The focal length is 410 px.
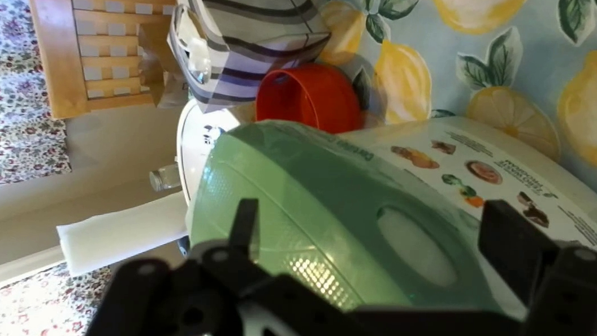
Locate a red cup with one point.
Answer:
(310, 99)

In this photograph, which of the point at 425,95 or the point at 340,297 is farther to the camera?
the point at 425,95

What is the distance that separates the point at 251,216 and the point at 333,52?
13.77 inches

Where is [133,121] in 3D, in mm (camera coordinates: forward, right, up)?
(1975, -789, 224)

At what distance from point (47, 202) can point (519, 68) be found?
2.136m

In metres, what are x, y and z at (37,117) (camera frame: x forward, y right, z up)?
(1.664, -1.055, 0.205)

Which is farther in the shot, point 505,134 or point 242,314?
point 505,134

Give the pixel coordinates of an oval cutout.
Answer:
(416, 246)

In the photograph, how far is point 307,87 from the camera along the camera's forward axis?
0.403 m

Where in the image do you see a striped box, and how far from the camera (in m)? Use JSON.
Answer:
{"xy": [258, 22], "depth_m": 0.403}

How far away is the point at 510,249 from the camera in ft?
0.457

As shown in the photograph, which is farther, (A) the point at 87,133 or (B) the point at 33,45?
(A) the point at 87,133

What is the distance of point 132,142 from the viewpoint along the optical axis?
204.4cm

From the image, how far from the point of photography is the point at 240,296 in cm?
9.5

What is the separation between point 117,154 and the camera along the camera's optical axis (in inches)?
80.18

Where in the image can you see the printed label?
[473, 175]

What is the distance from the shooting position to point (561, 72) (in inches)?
11.52

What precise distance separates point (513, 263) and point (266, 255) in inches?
3.85

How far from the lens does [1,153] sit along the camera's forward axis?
1.675m

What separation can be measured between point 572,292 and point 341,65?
38.4 centimetres

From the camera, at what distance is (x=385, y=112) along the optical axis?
0.420 m
